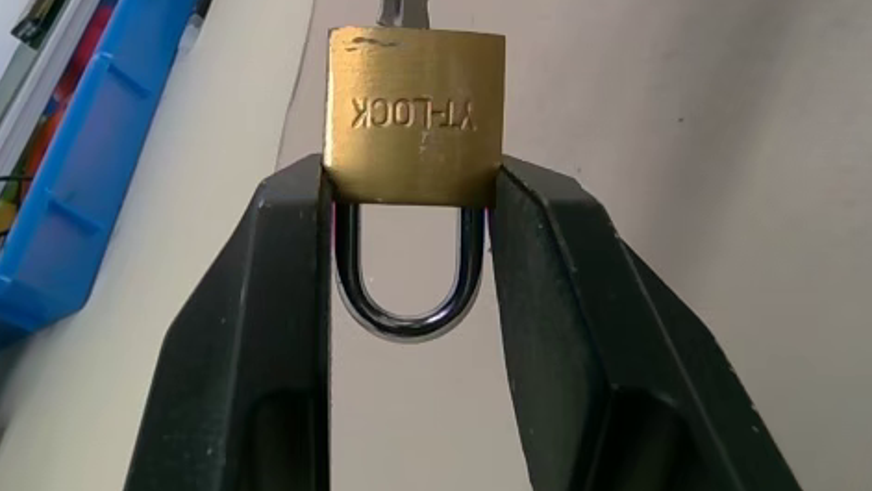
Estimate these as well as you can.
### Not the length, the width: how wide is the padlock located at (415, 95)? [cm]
2.4 centimetres

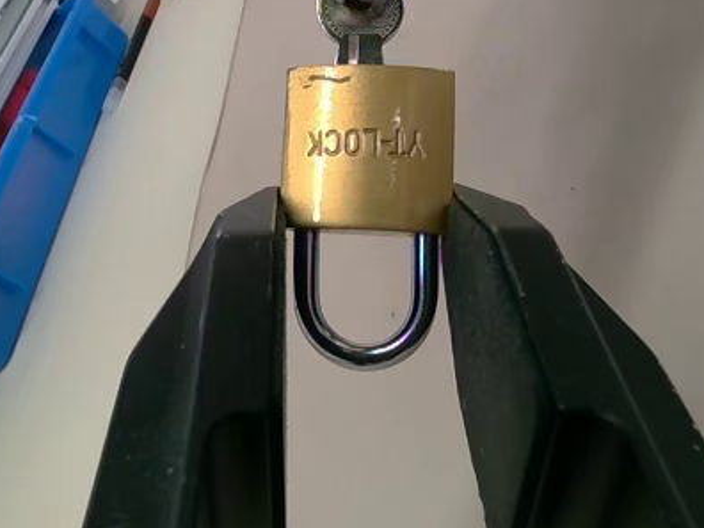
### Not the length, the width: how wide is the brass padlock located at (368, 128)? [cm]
2.4 centimetres

